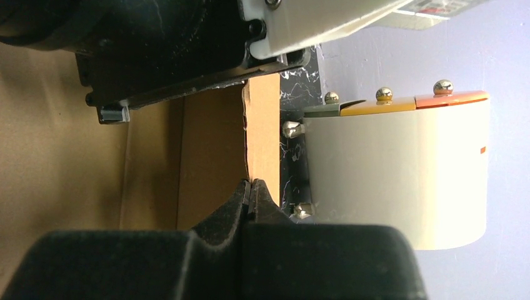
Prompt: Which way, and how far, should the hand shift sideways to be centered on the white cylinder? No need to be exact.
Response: Right 16 centimeters.

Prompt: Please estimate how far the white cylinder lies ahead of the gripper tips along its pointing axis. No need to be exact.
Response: ~10 centimeters.

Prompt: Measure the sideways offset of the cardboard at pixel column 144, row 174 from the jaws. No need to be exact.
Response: Left 7 centimeters.

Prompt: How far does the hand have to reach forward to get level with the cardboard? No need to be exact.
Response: ~2 centimeters.

